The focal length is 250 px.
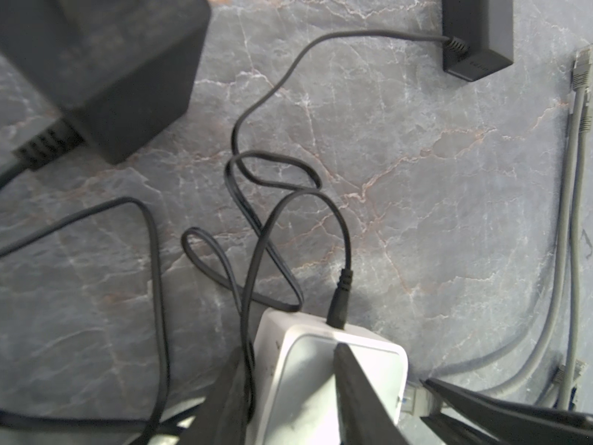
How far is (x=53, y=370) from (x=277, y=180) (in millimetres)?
96

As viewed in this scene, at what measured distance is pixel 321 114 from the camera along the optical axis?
12.2cm

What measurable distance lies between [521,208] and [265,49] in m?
0.246

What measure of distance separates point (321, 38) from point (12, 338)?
0.158 meters

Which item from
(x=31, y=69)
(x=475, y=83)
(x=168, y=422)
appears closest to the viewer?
(x=31, y=69)

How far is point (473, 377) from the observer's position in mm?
189

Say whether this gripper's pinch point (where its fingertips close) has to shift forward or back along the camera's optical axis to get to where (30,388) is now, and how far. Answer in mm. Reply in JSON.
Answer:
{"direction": "back", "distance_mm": 23}

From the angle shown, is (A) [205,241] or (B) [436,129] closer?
(A) [205,241]

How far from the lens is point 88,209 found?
7.8 centimetres

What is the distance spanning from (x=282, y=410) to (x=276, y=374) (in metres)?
0.012

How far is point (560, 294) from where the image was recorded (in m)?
0.263

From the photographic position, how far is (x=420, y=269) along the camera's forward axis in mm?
159

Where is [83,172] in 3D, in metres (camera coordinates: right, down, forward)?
(-0.068, -0.015, 0.077)

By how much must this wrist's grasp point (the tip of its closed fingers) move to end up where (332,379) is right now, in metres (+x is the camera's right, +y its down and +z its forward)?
(0.018, 0.005, 0.001)

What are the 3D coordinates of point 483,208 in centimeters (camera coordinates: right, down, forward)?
(14.0, -1.0, 19.5)

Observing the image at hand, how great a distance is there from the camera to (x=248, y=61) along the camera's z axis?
0.104 meters

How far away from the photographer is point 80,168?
3.01 inches

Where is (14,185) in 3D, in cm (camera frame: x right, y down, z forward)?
(-8.2, -1.0, 6.9)

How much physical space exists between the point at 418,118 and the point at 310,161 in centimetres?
8.6

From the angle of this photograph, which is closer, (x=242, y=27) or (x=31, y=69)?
(x=31, y=69)

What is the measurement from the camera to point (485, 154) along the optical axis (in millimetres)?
196

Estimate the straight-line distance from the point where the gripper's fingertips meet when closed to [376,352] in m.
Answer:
0.042

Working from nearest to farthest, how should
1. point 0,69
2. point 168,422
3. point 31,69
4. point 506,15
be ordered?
1. point 31,69
2. point 0,69
3. point 168,422
4. point 506,15

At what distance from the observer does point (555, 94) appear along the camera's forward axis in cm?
26.2

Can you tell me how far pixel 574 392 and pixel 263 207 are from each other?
390mm

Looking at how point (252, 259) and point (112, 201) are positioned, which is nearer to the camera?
point (112, 201)

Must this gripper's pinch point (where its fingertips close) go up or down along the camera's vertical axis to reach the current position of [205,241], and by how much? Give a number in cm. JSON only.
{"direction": "up", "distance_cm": 4.3}
